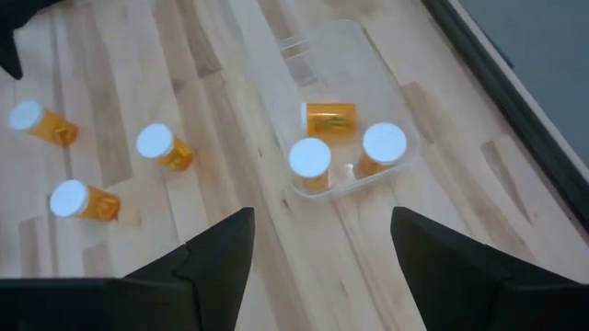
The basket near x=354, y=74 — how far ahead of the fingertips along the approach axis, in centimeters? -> 34.9 cm
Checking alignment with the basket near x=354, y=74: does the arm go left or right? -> right
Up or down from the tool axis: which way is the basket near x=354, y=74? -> up
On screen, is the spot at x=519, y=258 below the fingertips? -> yes
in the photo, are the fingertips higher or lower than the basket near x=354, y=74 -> lower
